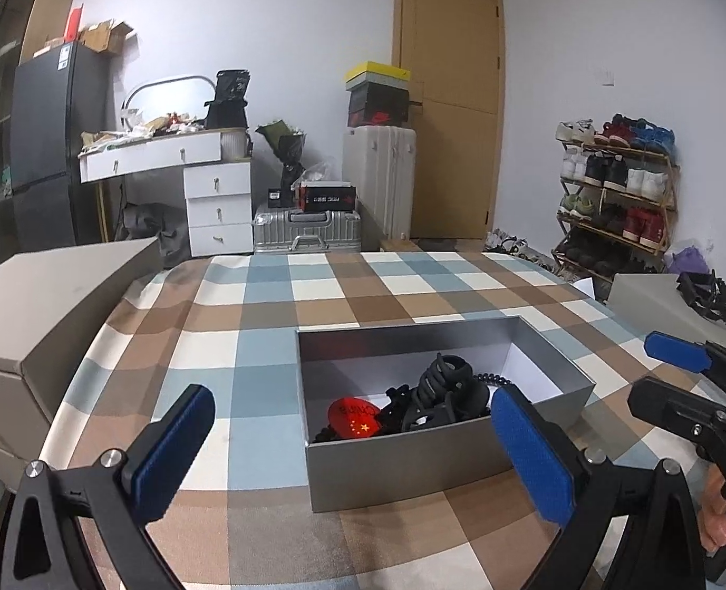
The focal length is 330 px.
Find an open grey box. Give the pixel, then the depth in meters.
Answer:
[420,458], 0.145 meters

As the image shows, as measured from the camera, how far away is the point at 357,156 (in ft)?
5.24

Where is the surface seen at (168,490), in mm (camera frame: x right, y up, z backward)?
(-47, -48, -58)

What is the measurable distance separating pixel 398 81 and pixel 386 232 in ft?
2.77

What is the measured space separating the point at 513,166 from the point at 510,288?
2045mm

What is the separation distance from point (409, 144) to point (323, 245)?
0.69 m

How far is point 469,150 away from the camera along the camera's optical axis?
2111mm

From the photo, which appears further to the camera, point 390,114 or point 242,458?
point 390,114

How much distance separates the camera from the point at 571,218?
55.16 inches

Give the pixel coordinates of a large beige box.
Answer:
(30, 306)

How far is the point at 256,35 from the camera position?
1417 mm

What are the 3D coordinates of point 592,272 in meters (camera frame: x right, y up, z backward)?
(1.137, 0.110, -1.308)

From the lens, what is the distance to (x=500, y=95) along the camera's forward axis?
1970 mm

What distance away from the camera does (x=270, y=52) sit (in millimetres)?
1493

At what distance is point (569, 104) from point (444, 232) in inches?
51.87

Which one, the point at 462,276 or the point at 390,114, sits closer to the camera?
the point at 462,276

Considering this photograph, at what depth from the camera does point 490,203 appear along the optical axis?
2323 millimetres

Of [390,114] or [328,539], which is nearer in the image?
[328,539]

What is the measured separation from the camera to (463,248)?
86.20 inches
